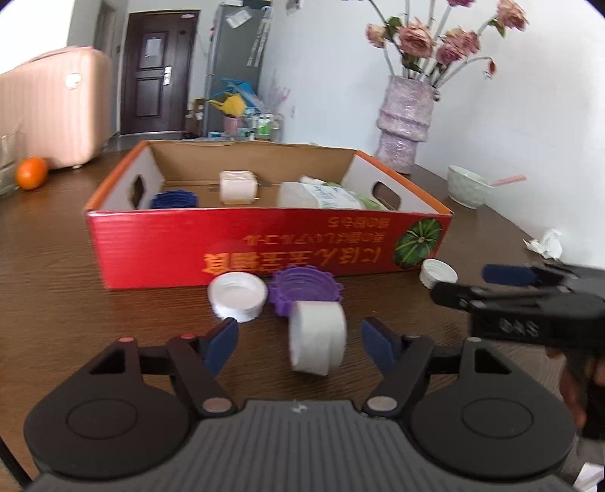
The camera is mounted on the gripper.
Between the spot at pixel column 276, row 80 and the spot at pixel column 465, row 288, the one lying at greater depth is the spot at pixel column 276, row 80.
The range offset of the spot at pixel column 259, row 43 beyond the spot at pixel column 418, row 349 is 2266 millimeters.
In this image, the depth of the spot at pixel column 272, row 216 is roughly 197 millimeters.
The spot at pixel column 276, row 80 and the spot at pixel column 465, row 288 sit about 2501 millimeters from each other.
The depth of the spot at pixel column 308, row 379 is 165 millimeters.
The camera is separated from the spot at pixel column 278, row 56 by 2050 millimeters.
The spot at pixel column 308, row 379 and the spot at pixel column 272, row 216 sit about 112 millimeters from each other.
